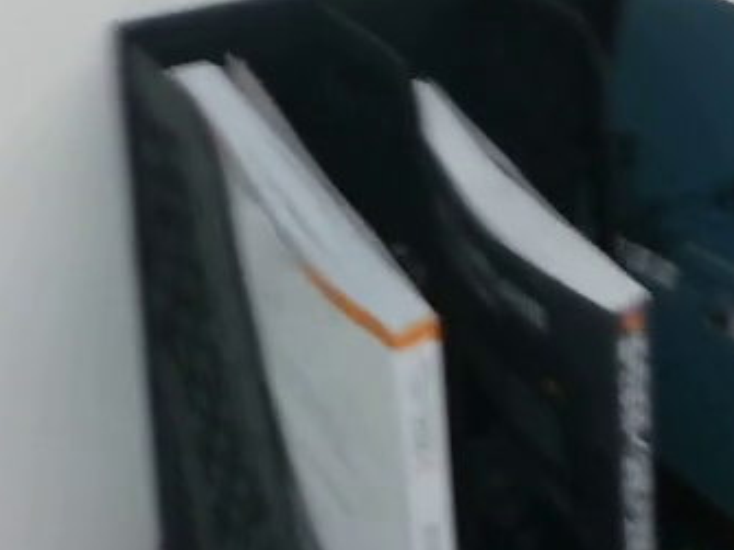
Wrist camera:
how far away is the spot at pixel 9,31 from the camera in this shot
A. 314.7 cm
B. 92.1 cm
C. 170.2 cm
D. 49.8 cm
D. 49.8 cm
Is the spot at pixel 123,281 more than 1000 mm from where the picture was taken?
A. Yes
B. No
B. No
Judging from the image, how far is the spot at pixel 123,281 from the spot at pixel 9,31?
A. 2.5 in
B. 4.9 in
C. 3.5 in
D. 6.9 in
B. 4.9 in
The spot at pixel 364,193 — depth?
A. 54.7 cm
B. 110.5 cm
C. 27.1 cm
A. 54.7 cm
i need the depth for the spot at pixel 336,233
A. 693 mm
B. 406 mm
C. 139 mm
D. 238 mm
B. 406 mm
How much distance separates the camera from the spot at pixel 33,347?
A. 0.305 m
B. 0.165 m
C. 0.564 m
C. 0.564 m
